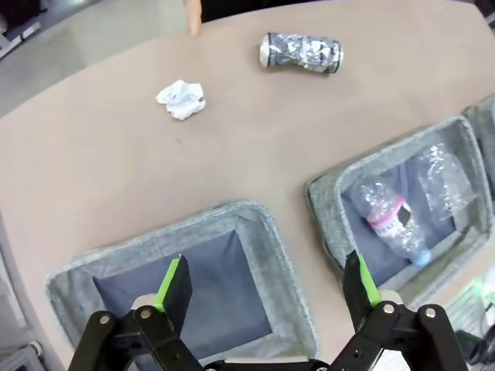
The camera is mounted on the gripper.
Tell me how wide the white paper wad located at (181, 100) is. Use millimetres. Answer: Approximately 56 mm.
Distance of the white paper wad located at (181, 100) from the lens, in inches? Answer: Approximately 14.0 in.
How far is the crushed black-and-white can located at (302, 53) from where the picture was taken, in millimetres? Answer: Approximately 347 mm.
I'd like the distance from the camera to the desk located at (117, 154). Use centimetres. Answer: Approximately 35.2 cm.
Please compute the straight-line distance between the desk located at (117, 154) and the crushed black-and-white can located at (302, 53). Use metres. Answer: Approximately 0.286 m.
